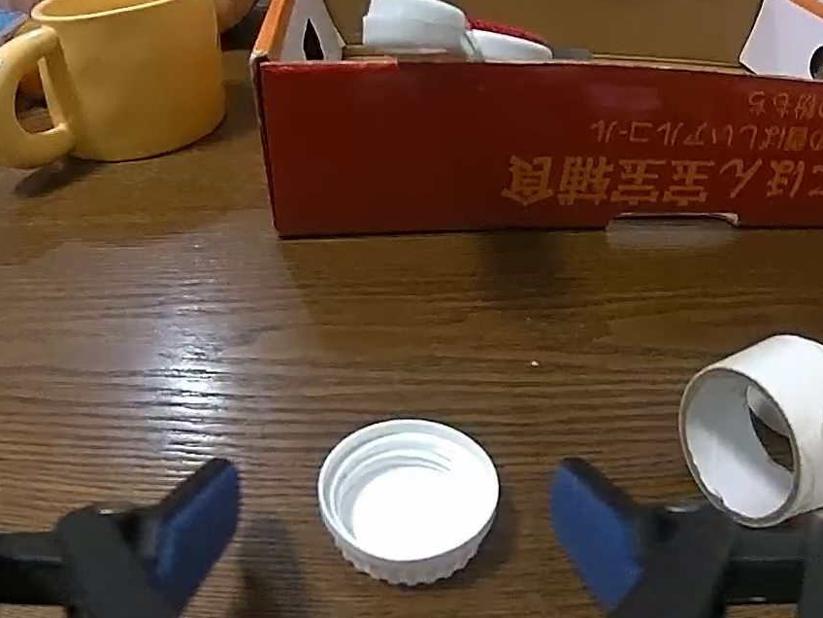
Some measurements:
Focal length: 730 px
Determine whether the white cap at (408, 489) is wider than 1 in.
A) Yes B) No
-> A) Yes
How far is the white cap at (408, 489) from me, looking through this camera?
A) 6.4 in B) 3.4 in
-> A) 6.4 in
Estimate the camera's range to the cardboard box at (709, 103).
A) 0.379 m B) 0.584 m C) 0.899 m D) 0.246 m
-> D) 0.246 m
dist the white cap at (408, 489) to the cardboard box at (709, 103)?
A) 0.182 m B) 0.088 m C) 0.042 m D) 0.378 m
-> A) 0.182 m
